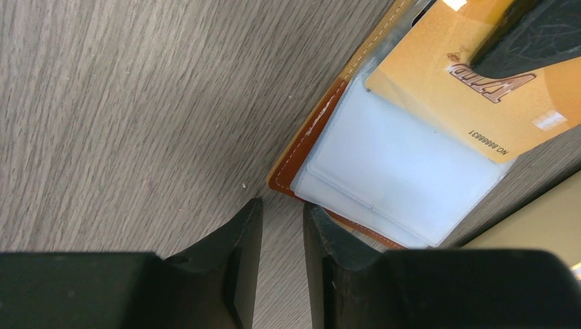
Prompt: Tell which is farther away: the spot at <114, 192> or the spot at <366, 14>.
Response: spot at <114, 192>

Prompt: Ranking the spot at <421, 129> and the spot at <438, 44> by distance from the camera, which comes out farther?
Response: spot at <421, 129>

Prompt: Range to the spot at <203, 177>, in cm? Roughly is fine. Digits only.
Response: 14

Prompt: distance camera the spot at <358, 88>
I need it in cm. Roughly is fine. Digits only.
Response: 12

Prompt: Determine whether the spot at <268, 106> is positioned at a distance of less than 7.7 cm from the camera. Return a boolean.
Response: false

